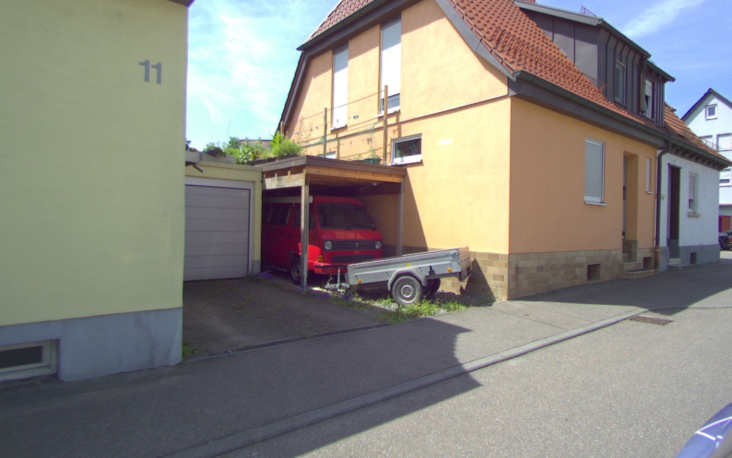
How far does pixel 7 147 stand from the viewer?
3.44 m

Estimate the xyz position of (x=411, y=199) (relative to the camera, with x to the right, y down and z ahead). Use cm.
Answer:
(103, -66, 976)

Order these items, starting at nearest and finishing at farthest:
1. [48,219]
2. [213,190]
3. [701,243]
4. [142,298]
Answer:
[48,219], [142,298], [213,190], [701,243]

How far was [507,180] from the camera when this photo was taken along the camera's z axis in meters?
7.79

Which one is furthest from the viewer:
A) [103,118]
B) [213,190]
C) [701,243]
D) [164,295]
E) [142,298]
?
[701,243]

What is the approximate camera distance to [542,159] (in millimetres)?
8382

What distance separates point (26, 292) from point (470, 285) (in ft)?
22.6

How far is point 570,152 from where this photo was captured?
29.8ft

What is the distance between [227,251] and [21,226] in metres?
5.88

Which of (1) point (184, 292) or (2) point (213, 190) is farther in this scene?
(2) point (213, 190)

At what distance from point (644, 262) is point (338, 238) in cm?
849

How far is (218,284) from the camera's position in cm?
872

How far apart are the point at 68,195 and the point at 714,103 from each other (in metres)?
45.0

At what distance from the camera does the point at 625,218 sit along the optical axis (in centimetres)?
1189

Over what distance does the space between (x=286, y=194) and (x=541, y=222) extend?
6.27 metres

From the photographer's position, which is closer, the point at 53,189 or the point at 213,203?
the point at 53,189

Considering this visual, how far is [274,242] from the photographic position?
10.6 meters

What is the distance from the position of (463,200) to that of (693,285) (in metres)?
5.88

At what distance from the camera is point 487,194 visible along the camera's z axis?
8.14 meters

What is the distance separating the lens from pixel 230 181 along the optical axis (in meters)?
9.34

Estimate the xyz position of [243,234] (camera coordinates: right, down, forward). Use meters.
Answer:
(-2.75, 0.12, 9.59)

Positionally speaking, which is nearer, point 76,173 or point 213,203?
point 76,173

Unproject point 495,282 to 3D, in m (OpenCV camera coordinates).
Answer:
(2.39, 0.95, 7.93)
